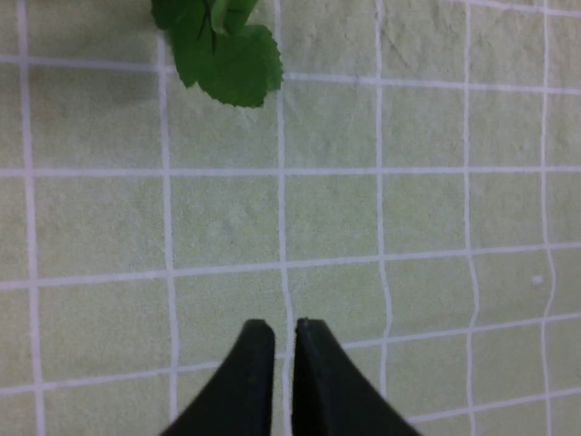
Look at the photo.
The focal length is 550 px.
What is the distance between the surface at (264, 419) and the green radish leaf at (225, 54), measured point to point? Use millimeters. Approx. 140 millimetres
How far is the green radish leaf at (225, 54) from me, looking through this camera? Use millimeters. Approx. 188 millimetres
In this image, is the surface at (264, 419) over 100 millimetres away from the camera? No
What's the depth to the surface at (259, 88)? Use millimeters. Approx. 194 millimetres
